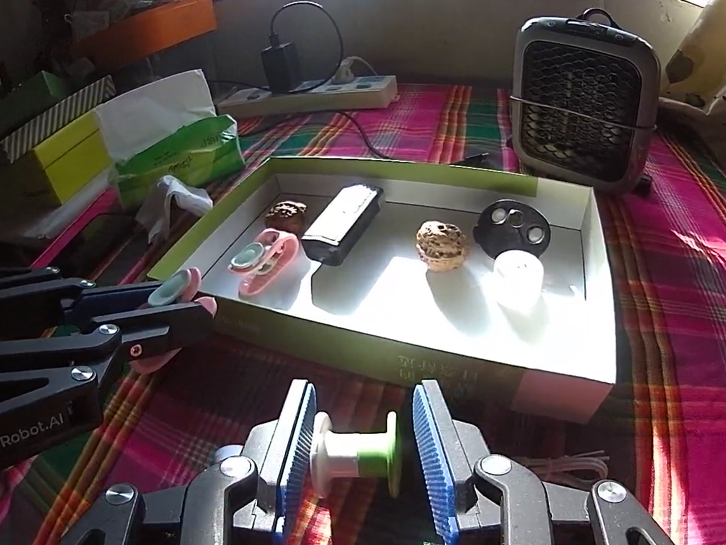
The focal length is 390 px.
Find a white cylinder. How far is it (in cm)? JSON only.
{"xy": [518, 273], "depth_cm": 18.8}
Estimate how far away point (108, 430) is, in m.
0.173
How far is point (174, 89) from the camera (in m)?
0.323
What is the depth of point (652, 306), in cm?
18.2
